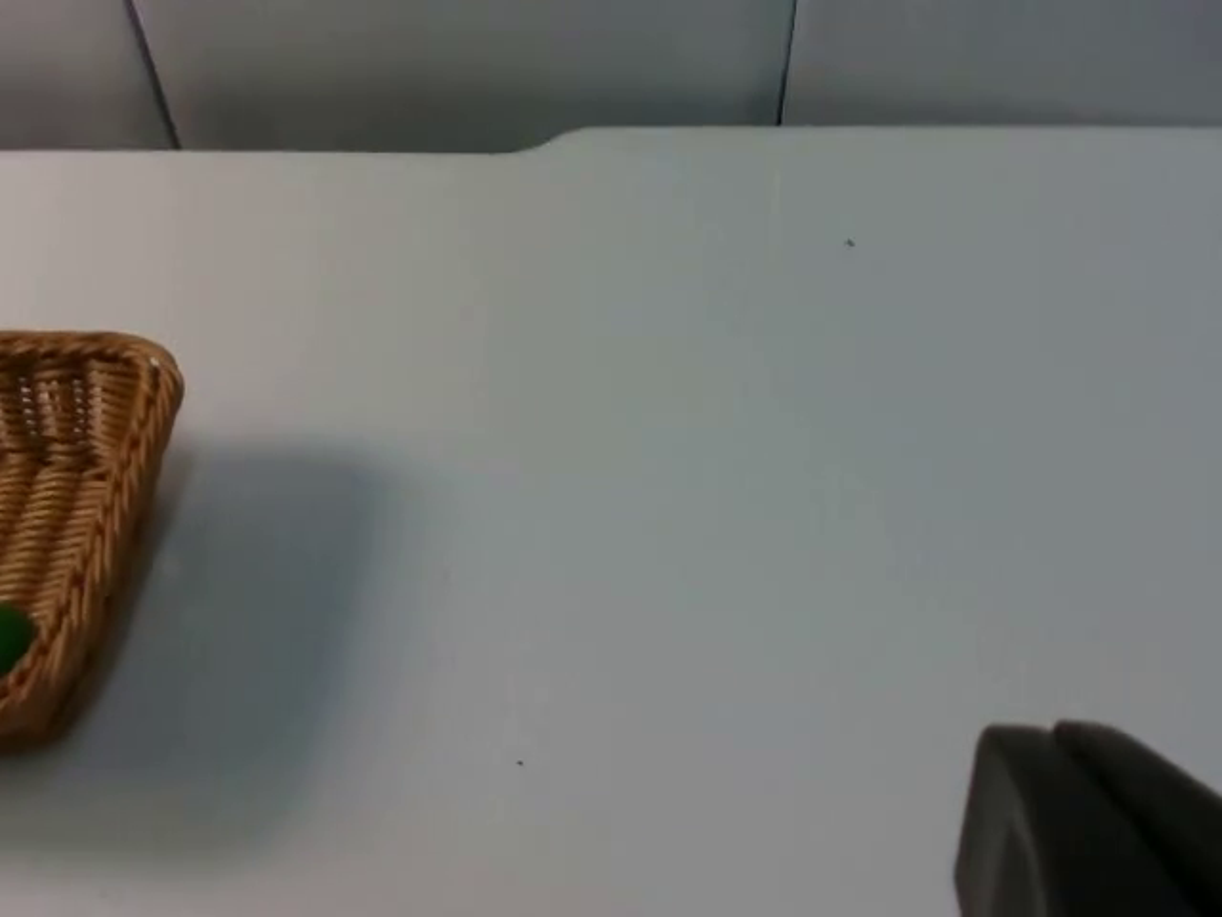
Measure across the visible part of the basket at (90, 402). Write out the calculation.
True span: about 15.3 cm
Edges: (91, 333), (91, 681)
Apparent span = 681 - 333 = 348 px
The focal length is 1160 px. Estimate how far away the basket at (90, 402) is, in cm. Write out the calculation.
Depth = focal length * true span / apparent span = 1160 * 15.3 / 348 = 51.0 cm
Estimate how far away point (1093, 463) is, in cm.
56.1
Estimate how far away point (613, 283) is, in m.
0.65
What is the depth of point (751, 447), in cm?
57.0
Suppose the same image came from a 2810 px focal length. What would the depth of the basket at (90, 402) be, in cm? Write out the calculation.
Depth = focal length * true span / apparent span = 2810 * 15.3 / 348 = 123.5 cm
